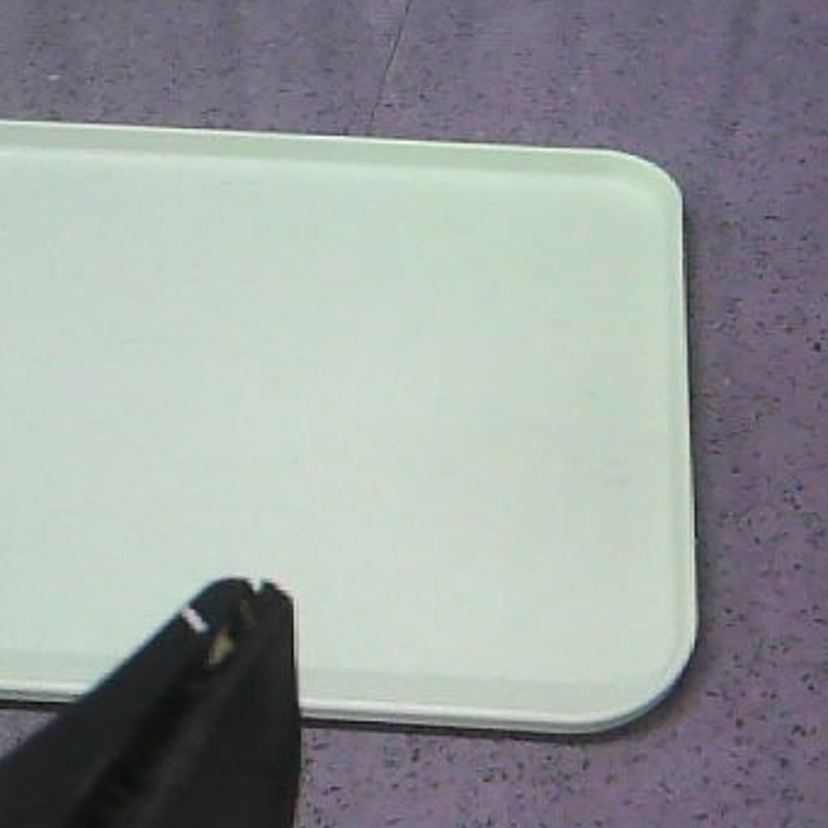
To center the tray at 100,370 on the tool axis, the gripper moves 15.8 cm to the left and 8.8 cm down.
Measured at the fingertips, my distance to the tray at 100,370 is 33.8 cm.
